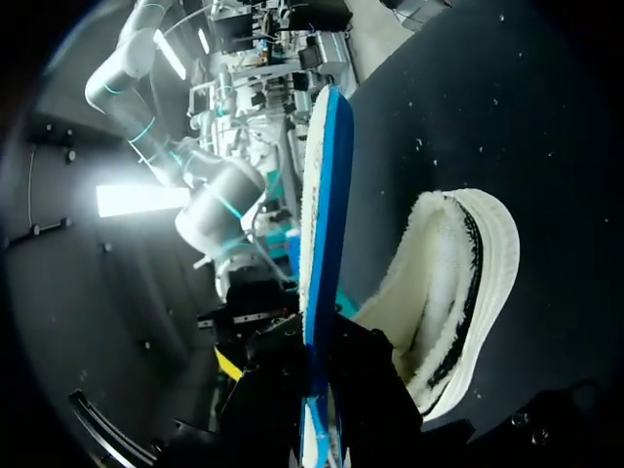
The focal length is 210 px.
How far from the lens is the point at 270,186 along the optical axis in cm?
278.4

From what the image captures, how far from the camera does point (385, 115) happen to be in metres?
0.187

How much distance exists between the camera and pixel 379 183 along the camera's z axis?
0.245m

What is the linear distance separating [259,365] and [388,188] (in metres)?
0.221

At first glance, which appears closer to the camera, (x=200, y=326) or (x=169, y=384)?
(x=200, y=326)

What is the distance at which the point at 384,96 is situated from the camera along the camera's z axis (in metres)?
0.175

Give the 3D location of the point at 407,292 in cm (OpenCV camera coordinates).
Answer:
(7.5, 4.4, 15.7)

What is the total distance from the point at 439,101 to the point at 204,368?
4446mm

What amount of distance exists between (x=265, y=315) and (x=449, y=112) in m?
0.252

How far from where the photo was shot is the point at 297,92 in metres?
2.515

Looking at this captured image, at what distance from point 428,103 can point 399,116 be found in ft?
0.148

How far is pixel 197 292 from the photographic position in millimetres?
3641

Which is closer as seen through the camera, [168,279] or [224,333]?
[224,333]

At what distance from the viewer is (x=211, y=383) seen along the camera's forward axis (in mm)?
2757

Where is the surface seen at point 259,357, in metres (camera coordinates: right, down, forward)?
(-0.022, 0.045, 0.068)

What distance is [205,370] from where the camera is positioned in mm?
2932

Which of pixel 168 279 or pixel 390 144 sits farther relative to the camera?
pixel 168 279
